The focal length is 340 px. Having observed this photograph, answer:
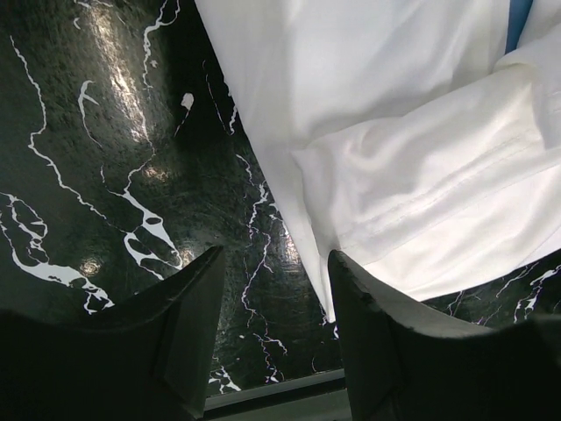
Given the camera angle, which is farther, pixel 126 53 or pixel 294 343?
pixel 294 343

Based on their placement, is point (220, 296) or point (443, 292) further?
point (443, 292)

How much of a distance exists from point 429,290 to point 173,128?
0.620 ft

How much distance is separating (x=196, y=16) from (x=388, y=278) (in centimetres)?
17.4

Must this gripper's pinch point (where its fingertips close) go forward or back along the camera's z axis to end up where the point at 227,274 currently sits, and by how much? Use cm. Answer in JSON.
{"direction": "forward", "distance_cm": 5.9}

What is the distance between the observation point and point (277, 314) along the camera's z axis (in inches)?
9.56

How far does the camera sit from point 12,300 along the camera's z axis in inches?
7.44

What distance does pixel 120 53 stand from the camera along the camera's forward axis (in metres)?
0.13

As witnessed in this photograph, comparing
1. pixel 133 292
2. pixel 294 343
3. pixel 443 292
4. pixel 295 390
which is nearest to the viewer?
pixel 133 292

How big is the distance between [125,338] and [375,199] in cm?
11.2

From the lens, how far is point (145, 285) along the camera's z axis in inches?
7.91

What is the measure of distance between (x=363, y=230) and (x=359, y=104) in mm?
55

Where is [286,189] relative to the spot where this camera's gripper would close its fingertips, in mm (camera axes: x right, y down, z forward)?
(4, -31, 20)

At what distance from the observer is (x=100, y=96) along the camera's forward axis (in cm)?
13.4

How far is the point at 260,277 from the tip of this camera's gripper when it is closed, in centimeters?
7.1

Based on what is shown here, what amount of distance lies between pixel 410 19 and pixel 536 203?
5.12 inches

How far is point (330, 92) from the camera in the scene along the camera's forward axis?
0.472 ft

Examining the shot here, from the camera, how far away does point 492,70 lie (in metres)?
0.15

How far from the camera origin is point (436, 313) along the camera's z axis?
8.3 cm

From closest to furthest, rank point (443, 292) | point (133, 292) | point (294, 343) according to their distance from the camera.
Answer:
point (133, 292), point (443, 292), point (294, 343)

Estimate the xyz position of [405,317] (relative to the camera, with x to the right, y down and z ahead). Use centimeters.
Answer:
(2.8, 2.4, 7.7)

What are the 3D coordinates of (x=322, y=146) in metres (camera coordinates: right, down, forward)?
(0.017, -0.029, 0.145)

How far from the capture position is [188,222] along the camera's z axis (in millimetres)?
179

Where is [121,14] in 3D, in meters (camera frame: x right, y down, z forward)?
(-0.057, -0.070, 0.119)

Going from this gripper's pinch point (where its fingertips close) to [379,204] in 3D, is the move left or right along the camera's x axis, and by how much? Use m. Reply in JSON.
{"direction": "right", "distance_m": 0.043}

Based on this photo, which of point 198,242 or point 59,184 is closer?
point 59,184

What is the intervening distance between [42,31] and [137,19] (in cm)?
3.2
